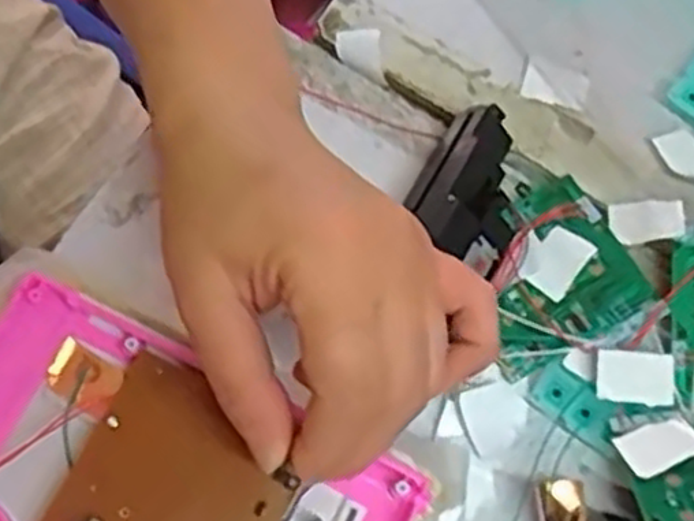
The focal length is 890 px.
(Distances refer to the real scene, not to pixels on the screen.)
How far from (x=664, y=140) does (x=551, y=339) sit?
4.58 inches

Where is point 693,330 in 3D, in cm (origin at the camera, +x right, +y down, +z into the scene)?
(14.3, 2.9, 37.9)

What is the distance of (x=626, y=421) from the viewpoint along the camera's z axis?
1.176 ft

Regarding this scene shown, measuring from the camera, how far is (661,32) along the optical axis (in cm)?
44.7

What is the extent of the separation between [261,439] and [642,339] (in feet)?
0.619

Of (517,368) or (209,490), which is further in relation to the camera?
(517,368)

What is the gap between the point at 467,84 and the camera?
0.415 m

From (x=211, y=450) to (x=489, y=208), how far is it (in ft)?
0.489

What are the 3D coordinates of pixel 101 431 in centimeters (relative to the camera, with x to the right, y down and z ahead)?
(-8.7, 6.0, 30.8)

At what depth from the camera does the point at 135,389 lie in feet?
1.029

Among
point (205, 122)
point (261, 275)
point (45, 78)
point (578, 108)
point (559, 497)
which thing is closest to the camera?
point (261, 275)

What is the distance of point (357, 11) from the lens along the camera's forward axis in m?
0.419

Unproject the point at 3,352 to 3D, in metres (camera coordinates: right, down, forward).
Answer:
(-0.125, 0.033, 0.314)

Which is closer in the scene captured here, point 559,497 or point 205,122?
point 205,122

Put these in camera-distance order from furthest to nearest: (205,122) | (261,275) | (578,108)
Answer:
(578,108), (205,122), (261,275)

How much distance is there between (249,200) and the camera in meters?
0.266

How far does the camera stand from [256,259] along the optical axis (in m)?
0.258

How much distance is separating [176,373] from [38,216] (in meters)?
0.157

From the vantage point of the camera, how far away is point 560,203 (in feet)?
1.313

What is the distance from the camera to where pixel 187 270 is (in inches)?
10.64

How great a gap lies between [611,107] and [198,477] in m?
0.255

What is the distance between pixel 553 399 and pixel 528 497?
41mm

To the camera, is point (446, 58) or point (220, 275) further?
point (446, 58)
